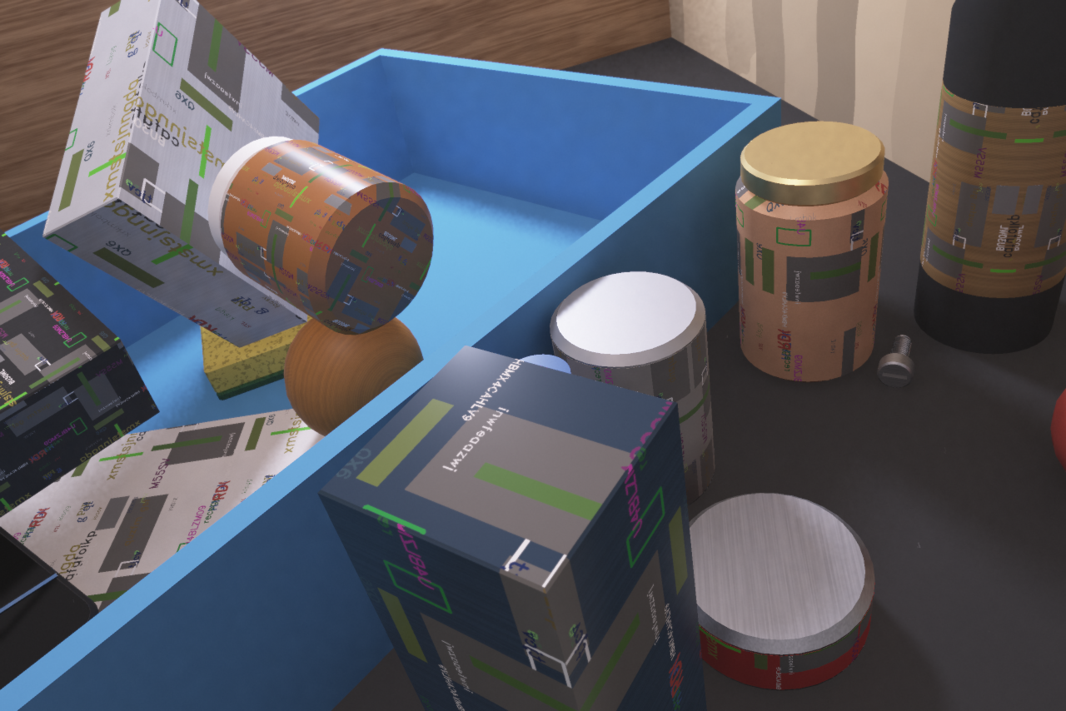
Which is farther away in this picture, the jar located at (322, 232) or the can located at (779, 590)?
Answer:
The jar.
Pick the nearer of point (673, 82) and the box located at (169, 160).
Answer:
The box located at (169, 160).
Find the depth of point (431, 110). I need it in mm.
Answer:
~746 mm.
Check which of point (309, 289) and point (135, 85) is farther from the camera.
Answer:
Point (135, 85).
In this image, which is closer: point (577, 186) or point (197, 544)?
Answer:
Point (197, 544).
Range to point (132, 374) (mm)?
Answer:
~438 mm.
If you measured straight from the jar located at (322, 232) to point (135, 85) with a ruler, what would you get (mm)?
Answer:
~178 mm.
Calculate the distance from the box located at (169, 160) to point (309, 289). I need it in mm.
Answer:
~144 mm.
